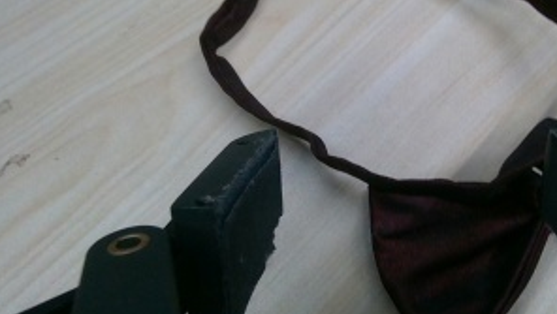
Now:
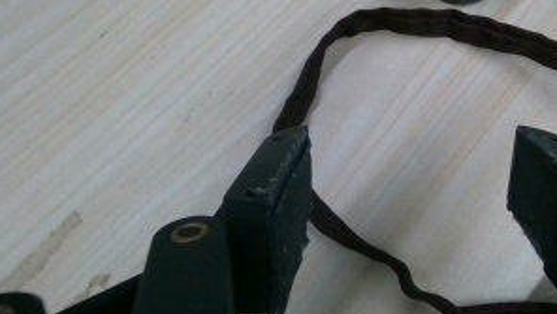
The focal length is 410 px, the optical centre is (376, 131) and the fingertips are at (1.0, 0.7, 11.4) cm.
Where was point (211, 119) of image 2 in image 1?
[156, 26]
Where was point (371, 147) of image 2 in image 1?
[303, 51]
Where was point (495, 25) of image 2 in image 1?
out of view
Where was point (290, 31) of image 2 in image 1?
out of view
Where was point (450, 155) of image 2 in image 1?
[378, 59]
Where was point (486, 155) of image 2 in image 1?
[413, 60]
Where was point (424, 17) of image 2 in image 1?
out of view
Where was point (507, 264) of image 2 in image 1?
[432, 147]
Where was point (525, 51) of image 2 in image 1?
out of view
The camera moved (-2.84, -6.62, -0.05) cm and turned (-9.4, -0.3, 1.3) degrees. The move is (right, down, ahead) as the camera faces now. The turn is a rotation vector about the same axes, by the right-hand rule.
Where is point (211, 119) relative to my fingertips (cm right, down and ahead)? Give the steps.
Same point in image 1: (156, 26)
Lens distortion: small
With the camera's turn undone = (156, 26) rotated by (9.4, 0.3, -1.3) degrees = (143, -44)
Shift in y = -44 − 119 = -163 px
Pixels from centre = -44 − 131 = -175 px
Depth = (focal length × move down − pixels from centre × move ahead) ÷ shift = (410 × (-6.62) − (-175) × (-0.05)) ÷ (-163) = (-2714.2 − 8.75) ÷ (-163) = -2722.95 ÷ (-163) = 16.7 cm
Right of the camera = (x − centre x) × depth ÷ focal length = (211 − 376) × 16.7 ÷ 410 = -6.7 cm
Down from the camera = (y − centre y) × depth ÷ focal length = (119 − 131) × 16.7 ÷ 410 = -0.5 cm
Offset = (right, down, depth) − fingertips = (-6.7, -0.5, 16.7) − (1.0, 0.7, 11.4) = (-7.7, -1.2, 5.3) cm
If I closed now, would that point be between the fingertips? no
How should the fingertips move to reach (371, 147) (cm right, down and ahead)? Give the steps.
Same point in image 1: (303, 51)
Lens distortion: small
With the camera's turn undone = (303, 51) rotated by (9.4, 0.3, -1.3) degrees = (299, -20)
Shift in y = -20 − 147 = -167 px
Pixels from centre = -20 − 131 = -151 px
Depth = (focal length × move down − pixels from centre × move ahead) ÷ shift = (410 × (-6.62) − (-151) × (-0.05)) ÷ (-167) = (-2714.2 − 7.55) ÷ (-167) = -2721.75 ÷ (-167) = 16.3 cm
Right of the camera = (x − centre x) × depth ÷ focal length = (371 − 376) × 16.3 ÷ 410 = -0.2 cm
Down from the camera = (y − centre y) × depth ÷ focal length = (147 − 131) × 16.3 ÷ 410 = 0.6 cm
Offset = (right, down, depth) − fingertips = (-0.2, 0.6, 16.3) − (1.0, 0.7, 11.4) = (-1.2, -0.1, 4.9) cm
If I closed now, would that point be between the fingertips? no
